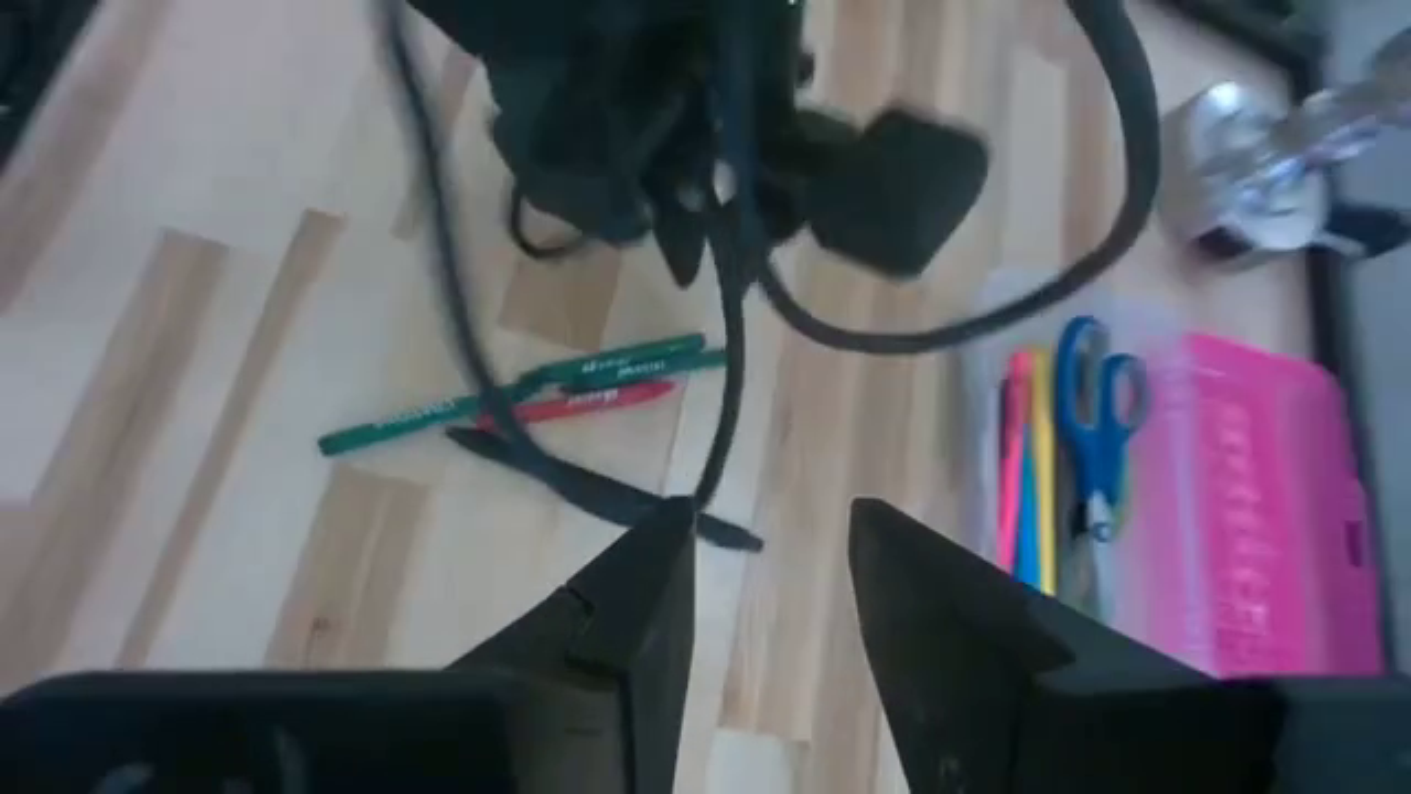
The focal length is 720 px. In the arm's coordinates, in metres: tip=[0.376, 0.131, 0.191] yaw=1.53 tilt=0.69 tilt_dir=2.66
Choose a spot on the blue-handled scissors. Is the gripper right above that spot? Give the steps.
Blue-handled scissors: pixel (1099, 378)
Spot straight below the gripper: (568, 564)
Gap right in the picture ≈ 0.281 m
Gap up in the picture ≈ 0.103 m
Picture right, in the arm's axes = (cos(yaw), sin(yaw)) = (cos(1.53), sin(1.53)) = (0.041, 0.999)
Picture up, in the arm's axes = (-sin(yaw), cos(yaw)) = (-0.999, 0.041)
Move = gap right · picture right + gap up · picture up = 0.281 · (0.041, 0.999) + 0.103 · (-0.999, 0.041) = (-0.091, 0.285) m
Goal = tip + move = (0.376, 0.131) + (-0.091, 0.285) = (0.285, 0.416) m
Length of the move = √((-0.091)² + 0.285²) = 0.299 m
Lined up (within 0.02 m)? 0.299 ≥ 0.02, so no
